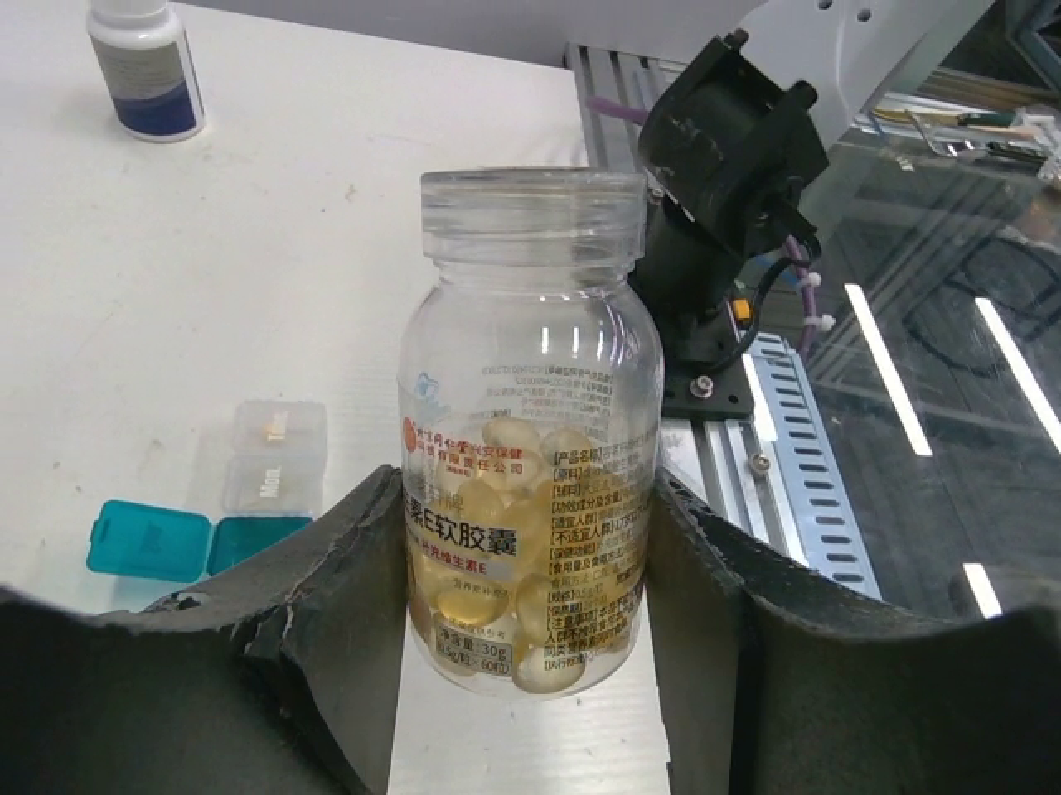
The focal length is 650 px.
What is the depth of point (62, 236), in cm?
35.6
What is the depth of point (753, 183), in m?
0.298
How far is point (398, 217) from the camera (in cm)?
41.7
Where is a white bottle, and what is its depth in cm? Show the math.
Location: (145, 67)
Edge pixels: (105, 77), (189, 58)
Size in pixels = sqrt((189 - 105)^2 + (77 - 58)^2) = 86 px
True size ≈ 4.9 cm
Depth = focal length * true size / size in pixels = 650 * 4.9 / 86 = 37.0 cm
